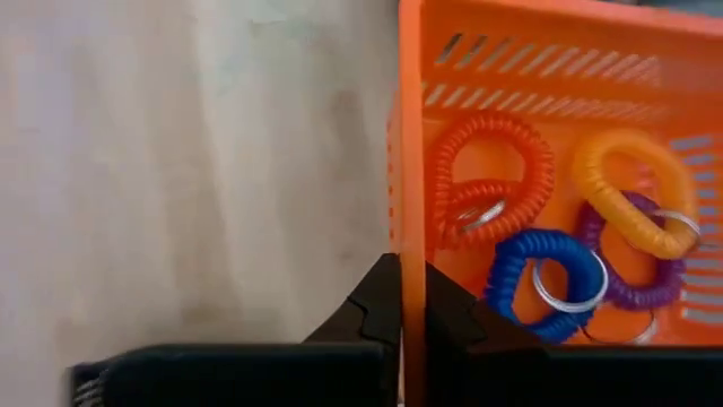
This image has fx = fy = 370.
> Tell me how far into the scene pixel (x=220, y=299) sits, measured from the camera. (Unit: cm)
In camera coordinates, pixel (x=220, y=299) has a depth of 32.3 cm.
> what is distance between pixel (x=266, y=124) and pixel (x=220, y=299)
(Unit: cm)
distance from pixel (x=266, y=124) to pixel (x=220, y=299) is roughly 16.0 cm
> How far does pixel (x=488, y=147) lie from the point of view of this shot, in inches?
Relative to the camera, pixel (x=488, y=147) sits at a depth of 6.8 in.
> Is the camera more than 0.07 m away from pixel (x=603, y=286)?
yes
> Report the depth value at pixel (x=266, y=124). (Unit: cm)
The camera sees pixel (x=266, y=124) at a depth of 32.8 cm.
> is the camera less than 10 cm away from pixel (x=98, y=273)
no
